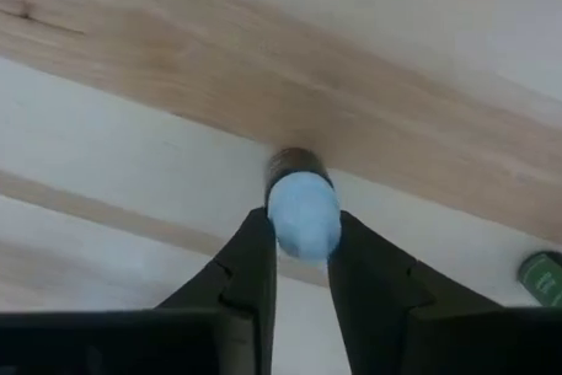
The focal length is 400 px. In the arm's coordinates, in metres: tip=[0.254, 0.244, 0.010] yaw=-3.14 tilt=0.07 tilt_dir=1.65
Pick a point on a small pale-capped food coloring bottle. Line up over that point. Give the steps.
Small pale-capped food coloring bottle: at (300, 209)
Where the gripper would land: (300, 223)
Gap right in the picture ≈ -0.002 m
Gap up in the picture ≈ 0.013 m
Picture right, in the arm's axes = (cos(yaw), sin(yaw)) = (cos(-3.14), sin(-3.14)) = (-1.000, -0.002)
Picture up, in the arm's axes = (-sin(yaw), cos(yaw)) = (0.002, -1.000)
Move = gap right * picture right + gap up * picture up = -0.002 * (-1.000, -0.002) + 0.013 * (0.002, -1.000) = (0.002, -0.013) m
Target = tip + move = (0.254, 0.244) + (0.002, -0.013) = (0.256, 0.231) m
Length of the move = sqrt(0.002^2 + (-0.013)^2) = 0.013 m
Lined up before moving (within 0.02 m)? 0.013 < 0.02, so yes
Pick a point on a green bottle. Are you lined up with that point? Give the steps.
Green bottle: at (556, 279)
Where the gripper would land: (300, 223)
Gap right in the picture ≈ 0.086 m
Gap up in the picture ≈ -0.029 m
Picture right, in the arm's axes = (cos(yaw), sin(yaw)) = (cos(-3.14), sin(-3.14)) = (-1.000, -0.002)
Picture up, in the arm's axes = (-sin(yaw), cos(yaw)) = (0.002, -1.000)
Move = gap right * picture right + gap up * picture up = 0.086 * (-1.000, -0.002) + (-0.029) * (0.002, -1.000) = (-0.086, 0.029) m
Target = tip + move = (0.254, 0.244) + (-0.086, 0.029) = (0.168, 0.273) m
Length of the move = sqrt((-0.086)^2 + 0.029^2) = 0.091 m
Lined up (within 0.02 m)? 0.091 >= 0.02, so no
